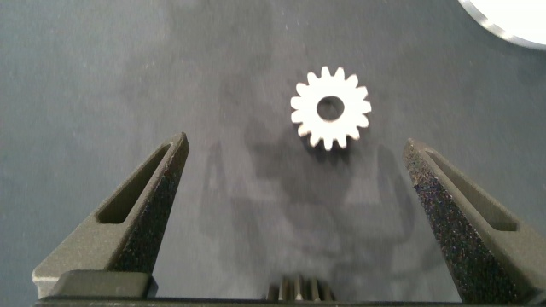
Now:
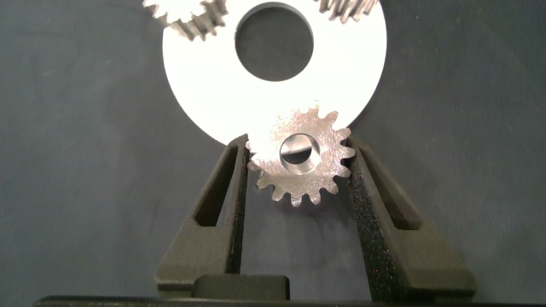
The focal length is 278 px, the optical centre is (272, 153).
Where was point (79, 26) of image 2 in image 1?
out of view
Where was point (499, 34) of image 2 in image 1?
out of view
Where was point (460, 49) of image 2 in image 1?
out of view
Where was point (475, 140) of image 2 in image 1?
out of view
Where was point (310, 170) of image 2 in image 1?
moved
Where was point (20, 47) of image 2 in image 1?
out of view
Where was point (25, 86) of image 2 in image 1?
out of view
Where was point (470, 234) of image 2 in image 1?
out of view
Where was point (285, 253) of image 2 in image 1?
[514, 149]
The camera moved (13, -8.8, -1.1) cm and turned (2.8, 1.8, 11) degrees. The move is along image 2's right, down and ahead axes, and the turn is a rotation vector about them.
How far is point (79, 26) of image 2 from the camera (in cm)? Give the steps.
Same point in image 1: out of view, so can't triangulate
Depth by eye ≈ 18.2 cm
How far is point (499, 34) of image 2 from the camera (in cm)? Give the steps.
Same point in image 1: out of view, so can't triangulate
Depth by eye ≈ 17.7 cm
